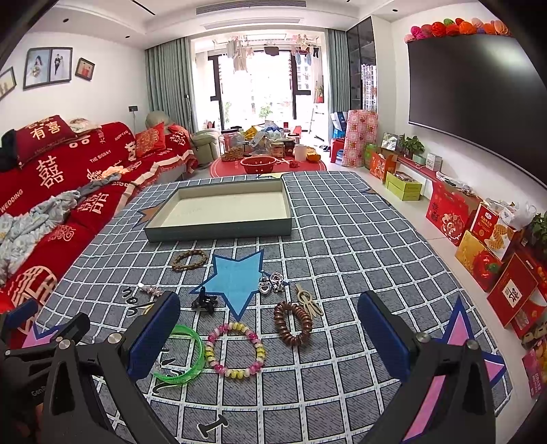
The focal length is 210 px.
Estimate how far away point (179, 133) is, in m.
2.089
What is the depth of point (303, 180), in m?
0.617
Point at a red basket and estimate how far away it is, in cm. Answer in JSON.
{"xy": [263, 167], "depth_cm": 95.6}
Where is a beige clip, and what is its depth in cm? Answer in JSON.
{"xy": [310, 306], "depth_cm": 25.0}
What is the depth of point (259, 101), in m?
4.104
